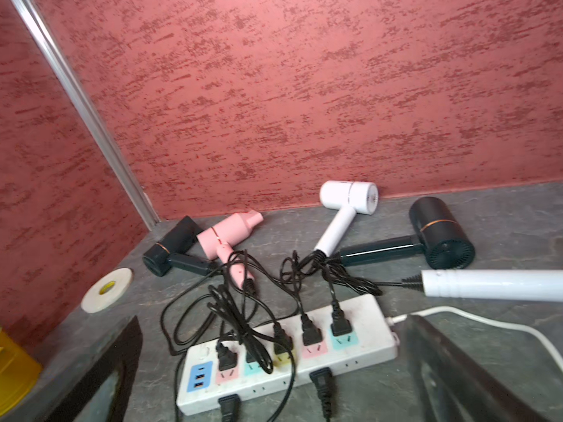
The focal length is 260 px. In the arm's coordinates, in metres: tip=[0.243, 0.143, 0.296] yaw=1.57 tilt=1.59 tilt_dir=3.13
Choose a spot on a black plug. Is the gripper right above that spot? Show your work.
Black plug: pixel (321, 377)
Spot straight below the gripper: below the picture
Error right in the picture ≈ -0.025 m
Error up in the picture ≈ 0.132 m
Picture right, in the arm's axes = (cos(yaw), sin(yaw)) = (cos(1.57), sin(1.57)) = (0.001, 1.000)
Picture up, in the arm's axes = (-sin(yaw), cos(yaw)) = (-1.000, 0.001)
Move = error right × picture right + error up × picture up = -0.025 × (0.001, 1.000) + 0.132 × (-1.000, 0.001) = (-0.132, -0.025) m
Goal = tip + move = (0.243, 0.143) + (-0.132, -0.025) = (0.111, 0.118) m
Distance to move = √((-0.132)² + (-0.025)²) = 0.134 m
Lined up (within 0.02 m)? 0.134 ≥ 0.02, so no
